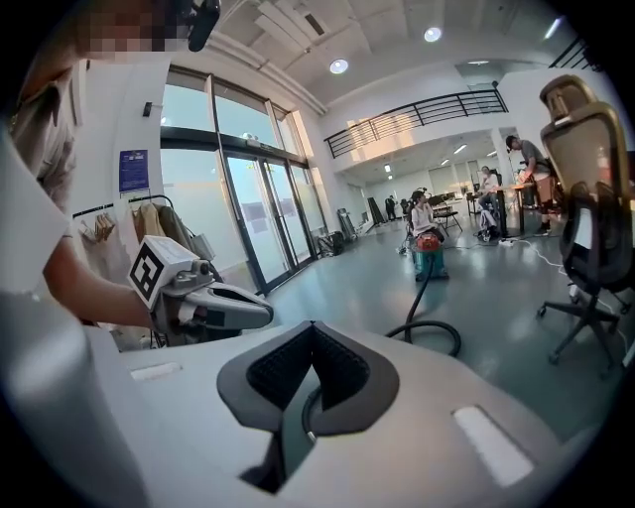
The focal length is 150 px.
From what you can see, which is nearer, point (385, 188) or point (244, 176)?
point (244, 176)

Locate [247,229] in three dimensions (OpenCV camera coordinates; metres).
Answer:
(-1.095, -0.292, 2.309)

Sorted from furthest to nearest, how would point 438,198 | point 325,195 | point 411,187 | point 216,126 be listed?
1. point 411,187
2. point 325,195
3. point 438,198
4. point 216,126

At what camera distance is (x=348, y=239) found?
4.623 m

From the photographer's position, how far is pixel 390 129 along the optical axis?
367.6 centimetres

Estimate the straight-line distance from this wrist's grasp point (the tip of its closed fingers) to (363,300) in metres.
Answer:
1.582

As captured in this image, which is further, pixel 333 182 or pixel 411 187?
pixel 411 187

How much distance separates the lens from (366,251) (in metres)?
3.223

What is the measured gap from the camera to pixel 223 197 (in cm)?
201.9

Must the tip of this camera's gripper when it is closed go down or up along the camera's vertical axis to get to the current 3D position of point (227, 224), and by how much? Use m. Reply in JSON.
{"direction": "up", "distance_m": 0.395}

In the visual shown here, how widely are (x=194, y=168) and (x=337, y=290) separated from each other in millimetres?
2627

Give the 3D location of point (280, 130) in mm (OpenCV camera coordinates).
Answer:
(-942, -3193, 3422)

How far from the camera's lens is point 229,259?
2008 mm

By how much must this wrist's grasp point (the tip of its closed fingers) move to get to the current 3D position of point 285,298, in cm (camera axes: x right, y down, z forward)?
(-42.8, 68.9, 200.5)

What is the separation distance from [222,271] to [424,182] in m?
9.244

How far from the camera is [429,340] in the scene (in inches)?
29.69

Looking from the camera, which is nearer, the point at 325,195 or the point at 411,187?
the point at 325,195

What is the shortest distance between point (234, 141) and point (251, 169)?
58.3cm

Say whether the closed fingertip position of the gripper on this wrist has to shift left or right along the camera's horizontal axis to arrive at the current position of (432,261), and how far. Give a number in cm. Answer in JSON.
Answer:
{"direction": "right", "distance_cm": 109.6}

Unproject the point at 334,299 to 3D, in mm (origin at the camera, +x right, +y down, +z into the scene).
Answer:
(236, 613, 1716)

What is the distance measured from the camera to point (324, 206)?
4.214 meters

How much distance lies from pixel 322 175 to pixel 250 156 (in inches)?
89.42

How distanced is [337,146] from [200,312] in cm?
584.8

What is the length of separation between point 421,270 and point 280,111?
5.245 meters

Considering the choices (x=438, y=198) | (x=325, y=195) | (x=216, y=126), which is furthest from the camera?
(x=325, y=195)

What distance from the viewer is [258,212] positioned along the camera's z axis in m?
2.539

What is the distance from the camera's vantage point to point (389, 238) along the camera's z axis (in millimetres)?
3783
